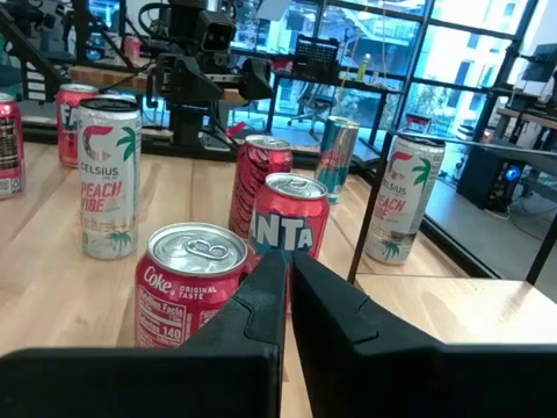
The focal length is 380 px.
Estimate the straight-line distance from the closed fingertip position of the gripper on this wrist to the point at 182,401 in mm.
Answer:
76

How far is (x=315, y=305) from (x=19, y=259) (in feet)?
1.262

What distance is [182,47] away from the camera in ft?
1.872

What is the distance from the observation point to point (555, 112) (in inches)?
129.57

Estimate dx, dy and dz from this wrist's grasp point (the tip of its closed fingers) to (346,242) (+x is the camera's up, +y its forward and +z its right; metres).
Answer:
(-0.027, 0.404, 0.086)

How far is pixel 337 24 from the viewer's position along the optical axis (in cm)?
410.3

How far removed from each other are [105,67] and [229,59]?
1768 millimetres

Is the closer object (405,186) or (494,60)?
(405,186)

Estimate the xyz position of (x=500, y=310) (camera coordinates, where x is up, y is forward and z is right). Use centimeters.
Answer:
(-9.0, 34.3, 19.7)

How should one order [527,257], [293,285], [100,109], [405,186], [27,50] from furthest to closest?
[527,257] → [27,50] → [405,186] → [100,109] → [293,285]

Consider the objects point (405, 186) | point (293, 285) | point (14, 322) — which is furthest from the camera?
point (405, 186)

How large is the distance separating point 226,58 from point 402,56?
4.327m

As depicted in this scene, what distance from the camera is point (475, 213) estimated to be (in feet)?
10.237

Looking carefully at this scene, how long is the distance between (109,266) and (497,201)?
3625mm

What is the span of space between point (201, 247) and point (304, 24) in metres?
4.336

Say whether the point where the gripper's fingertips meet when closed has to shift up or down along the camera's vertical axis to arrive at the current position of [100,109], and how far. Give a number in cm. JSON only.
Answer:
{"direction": "up", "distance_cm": 10.6}

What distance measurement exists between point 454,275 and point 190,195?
378mm

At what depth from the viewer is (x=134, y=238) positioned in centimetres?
39.3

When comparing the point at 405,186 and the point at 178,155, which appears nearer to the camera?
the point at 405,186

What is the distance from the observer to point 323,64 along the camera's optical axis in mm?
4045

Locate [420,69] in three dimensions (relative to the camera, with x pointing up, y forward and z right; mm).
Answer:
(1610, 4391, 1631)

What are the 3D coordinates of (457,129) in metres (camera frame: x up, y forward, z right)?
(0.924, 4.456, 2.077)

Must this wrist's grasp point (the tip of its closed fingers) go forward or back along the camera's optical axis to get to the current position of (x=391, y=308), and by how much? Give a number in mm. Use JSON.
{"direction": "forward", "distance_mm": 208}

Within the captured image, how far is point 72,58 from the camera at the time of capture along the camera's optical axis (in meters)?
1.987

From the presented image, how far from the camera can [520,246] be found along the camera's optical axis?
8.681 feet

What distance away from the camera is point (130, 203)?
0.370 m

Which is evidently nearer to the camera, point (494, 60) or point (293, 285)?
point (293, 285)
